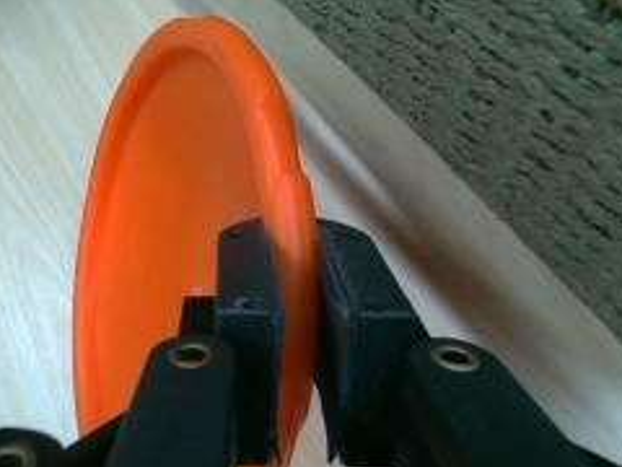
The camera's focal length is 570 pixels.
point (506, 284) camera range: 23 cm
camera-to-point (348, 395) distance: 8 cm
point (345, 120) z-depth: 27 cm
nearer of point (9, 42) and point (86, 281): point (86, 281)
point (602, 335) vs point (63, 164) farther: point (63, 164)
